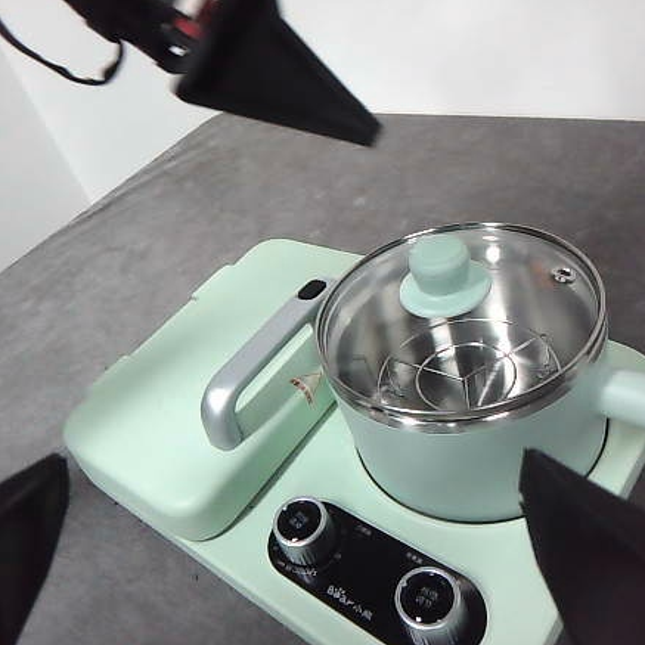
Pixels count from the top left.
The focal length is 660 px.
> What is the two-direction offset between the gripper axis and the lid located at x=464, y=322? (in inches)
right 3.8in, down 2.7in
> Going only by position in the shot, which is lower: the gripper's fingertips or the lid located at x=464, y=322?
the gripper's fingertips
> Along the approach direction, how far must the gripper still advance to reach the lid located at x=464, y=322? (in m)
0.245m
